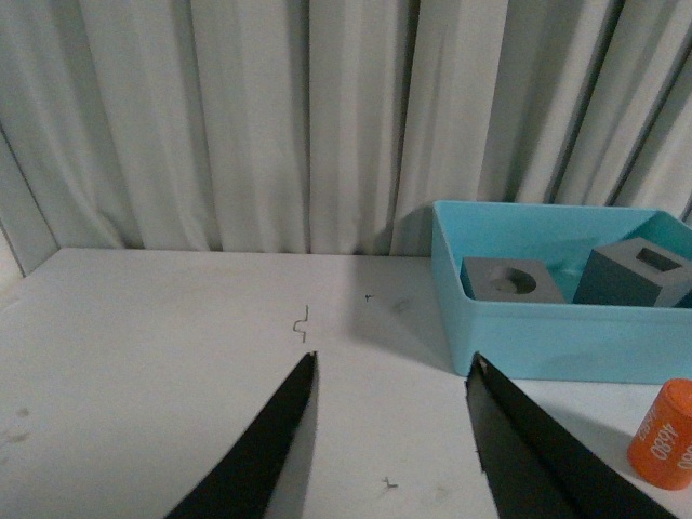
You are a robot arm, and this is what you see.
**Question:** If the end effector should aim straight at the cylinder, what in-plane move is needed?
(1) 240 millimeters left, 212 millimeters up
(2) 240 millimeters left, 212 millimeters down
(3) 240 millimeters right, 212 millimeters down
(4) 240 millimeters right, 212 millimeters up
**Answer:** 3

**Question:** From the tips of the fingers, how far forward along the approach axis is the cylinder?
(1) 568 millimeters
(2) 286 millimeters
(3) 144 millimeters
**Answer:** 3

